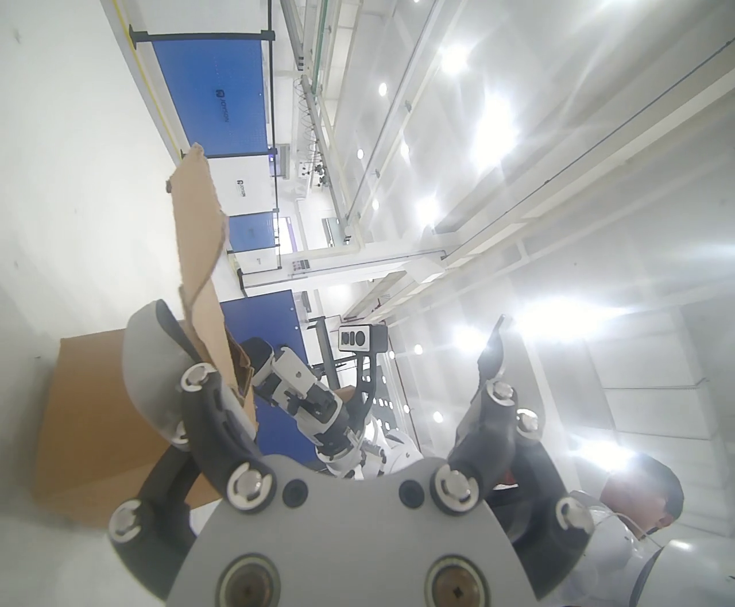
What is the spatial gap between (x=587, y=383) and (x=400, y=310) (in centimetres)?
451.0

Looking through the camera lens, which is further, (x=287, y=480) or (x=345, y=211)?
(x=345, y=211)

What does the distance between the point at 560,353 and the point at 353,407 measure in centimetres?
565.4

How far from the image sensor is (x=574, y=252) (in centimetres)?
428.3

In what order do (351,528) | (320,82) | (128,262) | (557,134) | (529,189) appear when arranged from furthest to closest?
(320,82) → (529,189) → (557,134) → (128,262) → (351,528)

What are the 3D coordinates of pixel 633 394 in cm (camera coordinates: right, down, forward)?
(421.9, 139.0, 390.8)

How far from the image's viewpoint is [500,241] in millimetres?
5128

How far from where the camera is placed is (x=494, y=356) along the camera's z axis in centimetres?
10.0

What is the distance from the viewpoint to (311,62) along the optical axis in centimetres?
551.1

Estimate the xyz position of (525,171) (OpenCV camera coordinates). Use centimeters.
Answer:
(259.8, -204.1, 413.8)

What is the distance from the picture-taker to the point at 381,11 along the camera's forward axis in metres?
4.305

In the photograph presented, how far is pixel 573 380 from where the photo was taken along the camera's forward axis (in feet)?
14.808

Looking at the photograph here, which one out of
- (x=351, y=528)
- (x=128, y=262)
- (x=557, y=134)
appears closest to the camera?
(x=351, y=528)

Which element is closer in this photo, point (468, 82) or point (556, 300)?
point (468, 82)

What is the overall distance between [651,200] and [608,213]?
1.718ft

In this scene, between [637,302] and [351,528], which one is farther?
[637,302]

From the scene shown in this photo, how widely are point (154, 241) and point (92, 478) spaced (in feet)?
0.951

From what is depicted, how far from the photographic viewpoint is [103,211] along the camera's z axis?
0.743 ft

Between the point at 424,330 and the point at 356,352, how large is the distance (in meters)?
7.186

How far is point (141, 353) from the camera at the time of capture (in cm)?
8.2

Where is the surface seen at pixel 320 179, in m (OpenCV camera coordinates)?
(-0.889, -3.015, 6.647)

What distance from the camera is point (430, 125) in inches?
177.45

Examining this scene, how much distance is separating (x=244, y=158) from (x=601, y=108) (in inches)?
181.41
